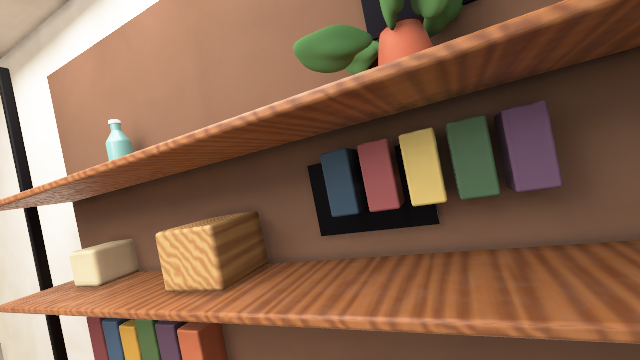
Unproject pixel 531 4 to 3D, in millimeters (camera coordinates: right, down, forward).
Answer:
(543, -451, 711)

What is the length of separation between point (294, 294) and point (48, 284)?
1606 millimetres

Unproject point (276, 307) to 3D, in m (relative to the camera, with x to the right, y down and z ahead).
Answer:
(-0.109, 0.319, 0.693)

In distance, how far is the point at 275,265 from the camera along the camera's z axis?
3.510 ft

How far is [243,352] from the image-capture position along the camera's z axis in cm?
121.1

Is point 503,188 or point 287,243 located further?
point 287,243

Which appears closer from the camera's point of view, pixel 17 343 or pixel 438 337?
pixel 438 337

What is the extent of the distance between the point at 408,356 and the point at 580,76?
940 mm

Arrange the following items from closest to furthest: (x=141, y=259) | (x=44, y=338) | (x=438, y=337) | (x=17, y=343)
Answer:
(x=438, y=337), (x=141, y=259), (x=44, y=338), (x=17, y=343)

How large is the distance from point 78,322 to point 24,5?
194.1 centimetres

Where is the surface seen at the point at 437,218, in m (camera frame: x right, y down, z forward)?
(0.355, 0.116, 0.836)

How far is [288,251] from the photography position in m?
1.07

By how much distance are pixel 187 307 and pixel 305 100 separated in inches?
27.21

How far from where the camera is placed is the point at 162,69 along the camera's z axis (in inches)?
49.82

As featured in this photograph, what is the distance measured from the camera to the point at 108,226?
153.7 centimetres

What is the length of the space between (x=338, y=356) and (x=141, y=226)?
3.739 feet

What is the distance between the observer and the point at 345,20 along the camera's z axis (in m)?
0.91

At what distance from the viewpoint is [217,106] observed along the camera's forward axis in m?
1.15

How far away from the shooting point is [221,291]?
0.89 m

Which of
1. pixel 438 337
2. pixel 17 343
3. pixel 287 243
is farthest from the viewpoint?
pixel 17 343

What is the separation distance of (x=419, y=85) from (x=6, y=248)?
320.4 cm

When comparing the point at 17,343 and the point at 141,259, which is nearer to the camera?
the point at 141,259

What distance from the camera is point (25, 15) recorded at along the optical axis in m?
1.62
